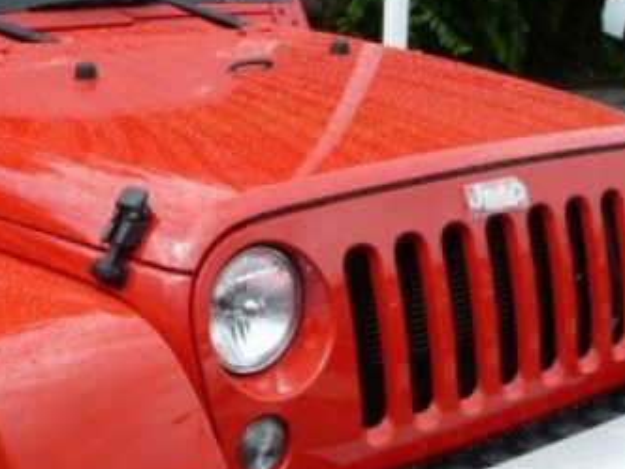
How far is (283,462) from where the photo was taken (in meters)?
2.07

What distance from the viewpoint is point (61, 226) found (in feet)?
6.95

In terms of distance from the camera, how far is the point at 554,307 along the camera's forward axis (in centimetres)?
245

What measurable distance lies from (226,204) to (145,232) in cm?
13

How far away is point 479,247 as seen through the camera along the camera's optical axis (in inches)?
91.0

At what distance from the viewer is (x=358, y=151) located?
2317mm

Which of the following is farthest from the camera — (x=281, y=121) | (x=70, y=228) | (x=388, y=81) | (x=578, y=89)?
(x=578, y=89)

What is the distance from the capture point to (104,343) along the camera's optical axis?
1901 millimetres

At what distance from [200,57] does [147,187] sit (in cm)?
105

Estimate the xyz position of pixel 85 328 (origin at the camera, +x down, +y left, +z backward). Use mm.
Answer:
(137, 330, -1925)

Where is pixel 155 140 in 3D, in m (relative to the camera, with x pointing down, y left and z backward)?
(-0.17, 0.28, -2.38)

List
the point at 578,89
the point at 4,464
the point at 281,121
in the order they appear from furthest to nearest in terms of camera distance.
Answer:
the point at 578,89 > the point at 281,121 > the point at 4,464

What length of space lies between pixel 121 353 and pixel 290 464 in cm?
35

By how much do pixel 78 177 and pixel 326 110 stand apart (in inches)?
24.5

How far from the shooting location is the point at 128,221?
201 centimetres

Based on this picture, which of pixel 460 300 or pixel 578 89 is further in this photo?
pixel 578 89

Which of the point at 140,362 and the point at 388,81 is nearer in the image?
the point at 140,362

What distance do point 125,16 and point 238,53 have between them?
1.13ft

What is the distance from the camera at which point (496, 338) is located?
2.32 m

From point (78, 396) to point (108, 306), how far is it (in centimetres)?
20

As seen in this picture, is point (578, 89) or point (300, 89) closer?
point (300, 89)

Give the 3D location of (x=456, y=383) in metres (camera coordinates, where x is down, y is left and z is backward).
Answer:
(0.25, -0.24, -2.28)

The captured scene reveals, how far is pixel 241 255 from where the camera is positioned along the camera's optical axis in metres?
2.05
